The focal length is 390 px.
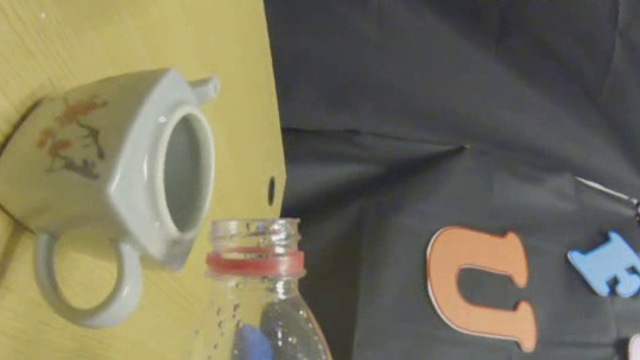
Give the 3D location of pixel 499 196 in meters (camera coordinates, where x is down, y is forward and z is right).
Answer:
(0.014, 0.859, 0.418)

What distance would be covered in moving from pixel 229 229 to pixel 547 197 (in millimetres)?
986

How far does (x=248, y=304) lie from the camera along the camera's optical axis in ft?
0.343

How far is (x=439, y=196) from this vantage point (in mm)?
822

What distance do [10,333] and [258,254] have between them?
0.090 meters

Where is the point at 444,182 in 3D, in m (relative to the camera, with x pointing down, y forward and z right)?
(-0.009, 0.841, 0.273)

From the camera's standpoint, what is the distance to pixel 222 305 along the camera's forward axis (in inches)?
4.13

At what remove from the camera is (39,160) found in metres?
0.084

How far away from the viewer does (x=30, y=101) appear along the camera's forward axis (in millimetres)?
103

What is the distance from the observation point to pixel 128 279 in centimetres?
9.3

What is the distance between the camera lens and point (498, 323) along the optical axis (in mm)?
686

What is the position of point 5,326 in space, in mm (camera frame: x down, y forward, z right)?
(45, 88, -102)

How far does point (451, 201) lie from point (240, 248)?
78.0 cm

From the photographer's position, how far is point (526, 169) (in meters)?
0.919

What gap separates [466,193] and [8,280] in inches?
34.00

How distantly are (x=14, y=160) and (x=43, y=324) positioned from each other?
2.87 inches

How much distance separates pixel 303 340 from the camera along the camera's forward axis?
0.105 m
